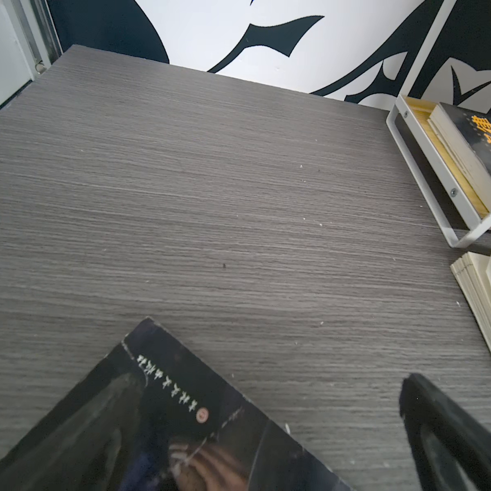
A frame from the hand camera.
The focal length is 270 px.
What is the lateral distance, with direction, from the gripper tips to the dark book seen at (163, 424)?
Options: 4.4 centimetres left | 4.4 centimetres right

4.4 centimetres left

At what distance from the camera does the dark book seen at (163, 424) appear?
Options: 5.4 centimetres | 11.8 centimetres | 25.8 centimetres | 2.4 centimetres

11.8 centimetres

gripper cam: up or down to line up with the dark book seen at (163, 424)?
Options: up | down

down

